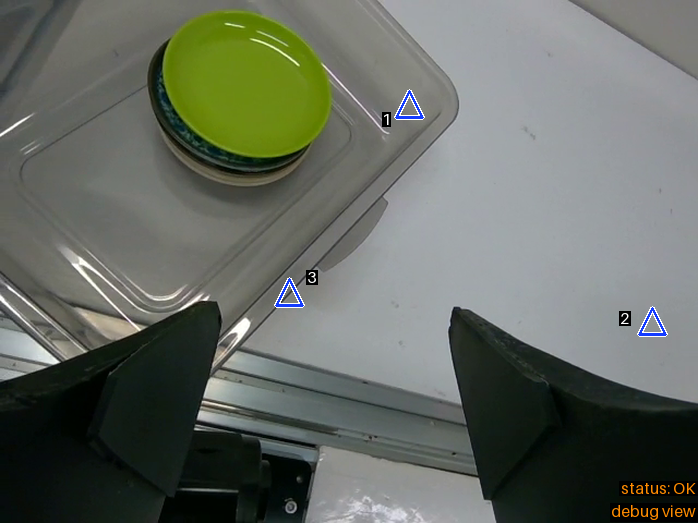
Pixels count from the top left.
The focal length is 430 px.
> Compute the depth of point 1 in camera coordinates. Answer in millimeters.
530 millimetres.
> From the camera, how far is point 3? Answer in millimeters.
320 millimetres.
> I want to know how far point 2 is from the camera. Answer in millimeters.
586 millimetres.
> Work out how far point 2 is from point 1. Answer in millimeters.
447 millimetres.
